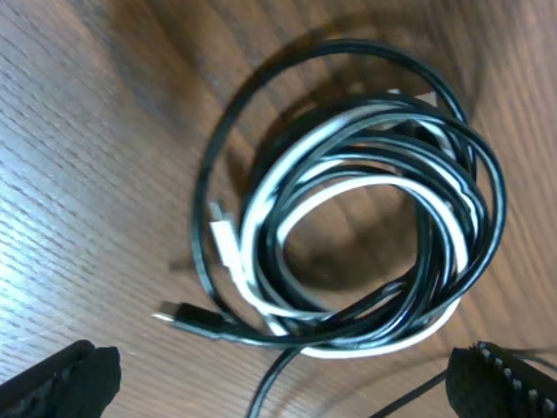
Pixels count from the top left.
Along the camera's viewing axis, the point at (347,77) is 15.6 centimeters out.
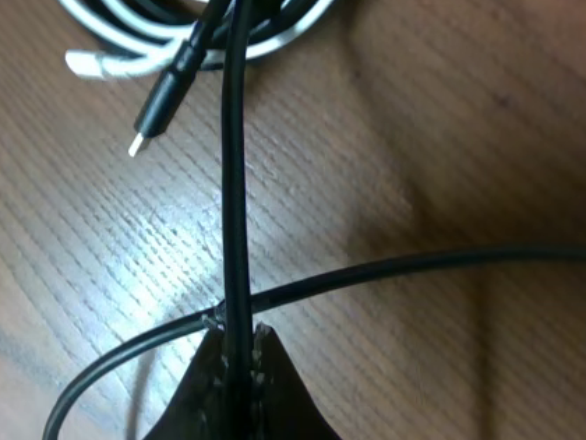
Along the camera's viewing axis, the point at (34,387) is 16.7 centimeters out.
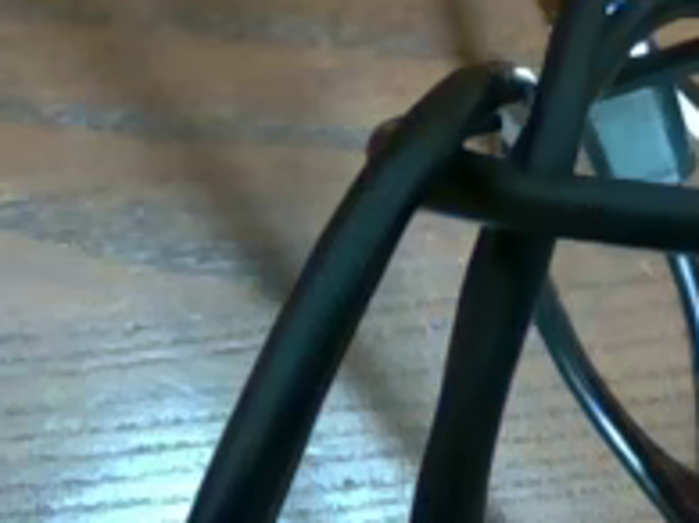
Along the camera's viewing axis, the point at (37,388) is 16.7 centimeters out.
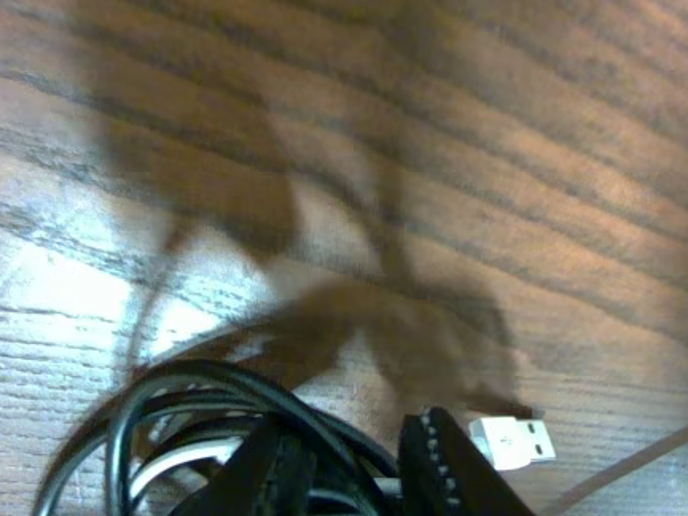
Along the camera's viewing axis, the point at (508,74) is 11.0 centimeters out.
